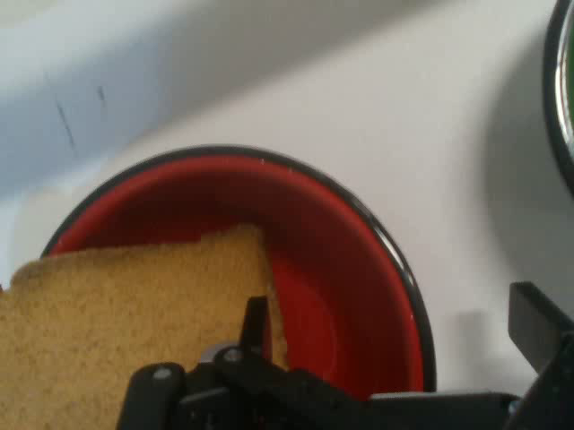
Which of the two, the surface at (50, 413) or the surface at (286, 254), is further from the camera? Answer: the surface at (286, 254)
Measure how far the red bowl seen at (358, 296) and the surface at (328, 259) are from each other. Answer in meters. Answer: approximately 0.019 metres
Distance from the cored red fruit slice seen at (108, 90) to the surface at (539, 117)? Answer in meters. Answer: I don't see any cored red fruit slice in this image.
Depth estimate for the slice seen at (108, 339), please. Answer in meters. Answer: approximately 0.186 metres
